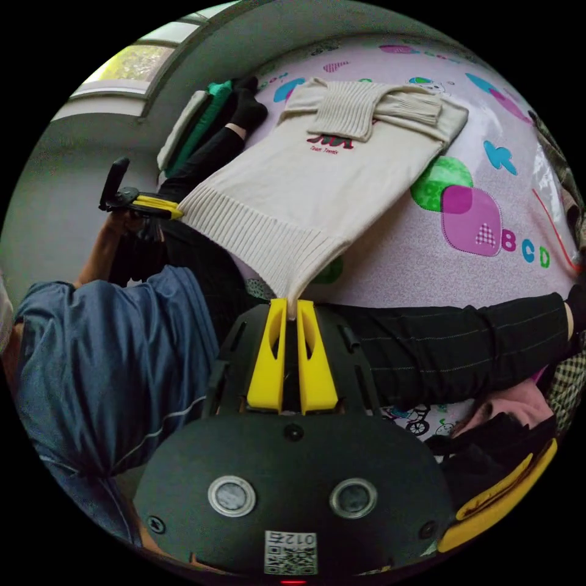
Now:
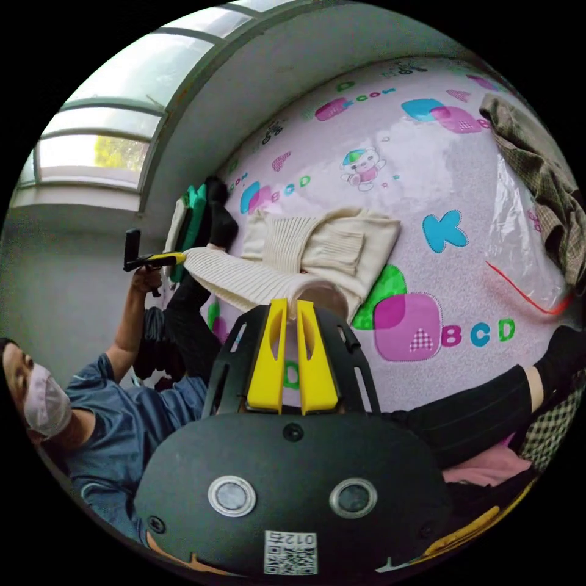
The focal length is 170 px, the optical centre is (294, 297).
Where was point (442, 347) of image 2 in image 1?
[502, 248]
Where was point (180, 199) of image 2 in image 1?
[199, 91]
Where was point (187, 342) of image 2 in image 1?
[179, 226]
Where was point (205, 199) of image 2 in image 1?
[231, 89]
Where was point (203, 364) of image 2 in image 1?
[196, 252]
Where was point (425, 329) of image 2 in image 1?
[489, 226]
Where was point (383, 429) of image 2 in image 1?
on the gripper
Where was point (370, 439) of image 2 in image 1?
on the gripper
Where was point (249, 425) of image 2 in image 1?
on the gripper
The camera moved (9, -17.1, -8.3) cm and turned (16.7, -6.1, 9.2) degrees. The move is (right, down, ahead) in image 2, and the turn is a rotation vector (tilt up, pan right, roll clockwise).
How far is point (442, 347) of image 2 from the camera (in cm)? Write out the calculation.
Match in image 1: (502, 248)
Lens distortion: too large to triangulate
Depth by eye ≈ 20.5 cm
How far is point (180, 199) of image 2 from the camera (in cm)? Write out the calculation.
Match in image 1: (199, 91)
Lens distortion: too large to triangulate
Depth by eye ≈ 63.1 cm
